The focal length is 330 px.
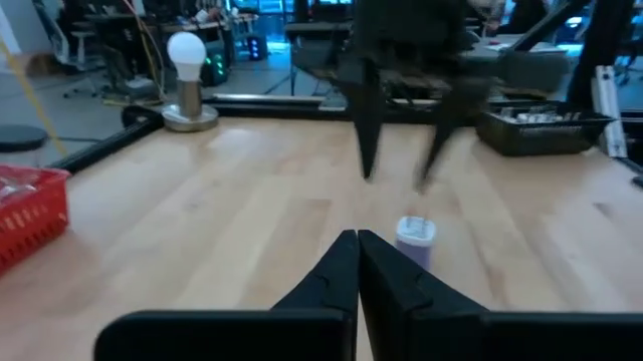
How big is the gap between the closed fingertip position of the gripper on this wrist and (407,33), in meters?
0.15

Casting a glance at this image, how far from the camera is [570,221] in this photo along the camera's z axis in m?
0.32

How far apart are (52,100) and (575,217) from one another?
16.089ft

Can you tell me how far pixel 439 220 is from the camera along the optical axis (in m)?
0.33

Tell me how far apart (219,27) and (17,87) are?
274.4 cm

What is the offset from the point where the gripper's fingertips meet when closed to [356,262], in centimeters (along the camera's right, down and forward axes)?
(-0.2, 0.0, -3.0)

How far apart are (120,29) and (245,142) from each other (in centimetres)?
399.7

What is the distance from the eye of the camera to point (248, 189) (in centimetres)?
38.8

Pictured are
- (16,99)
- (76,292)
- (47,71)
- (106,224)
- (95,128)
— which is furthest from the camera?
(47,71)

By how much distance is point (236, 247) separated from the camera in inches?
11.57

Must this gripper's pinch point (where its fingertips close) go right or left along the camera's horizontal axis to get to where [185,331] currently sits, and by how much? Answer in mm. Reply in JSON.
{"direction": "left", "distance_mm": 25}

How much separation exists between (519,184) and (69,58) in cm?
495.0

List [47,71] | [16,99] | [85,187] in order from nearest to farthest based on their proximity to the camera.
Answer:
[85,187] < [16,99] < [47,71]

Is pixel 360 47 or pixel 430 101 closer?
pixel 360 47

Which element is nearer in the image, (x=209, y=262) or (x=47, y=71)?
(x=209, y=262)

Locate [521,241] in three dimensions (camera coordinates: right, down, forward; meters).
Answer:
(0.181, 0.052, 0.296)

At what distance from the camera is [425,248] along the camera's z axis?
0.25 metres

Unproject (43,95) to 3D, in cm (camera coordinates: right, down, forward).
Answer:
(-340.2, -107.4, 390.6)

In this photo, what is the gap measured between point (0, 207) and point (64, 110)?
4034mm

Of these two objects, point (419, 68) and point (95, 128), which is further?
point (95, 128)

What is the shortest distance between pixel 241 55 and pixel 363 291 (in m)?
5.32

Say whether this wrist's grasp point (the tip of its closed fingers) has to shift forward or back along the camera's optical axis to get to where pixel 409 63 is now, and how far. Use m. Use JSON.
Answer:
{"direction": "forward", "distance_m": 0.111}

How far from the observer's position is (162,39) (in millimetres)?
3697

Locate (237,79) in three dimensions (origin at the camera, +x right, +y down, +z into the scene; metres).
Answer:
(-1.208, -1.461, 4.535)

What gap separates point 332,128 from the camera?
0.57m

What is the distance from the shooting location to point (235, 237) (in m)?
0.31

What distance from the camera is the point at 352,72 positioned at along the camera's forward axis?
0.23m
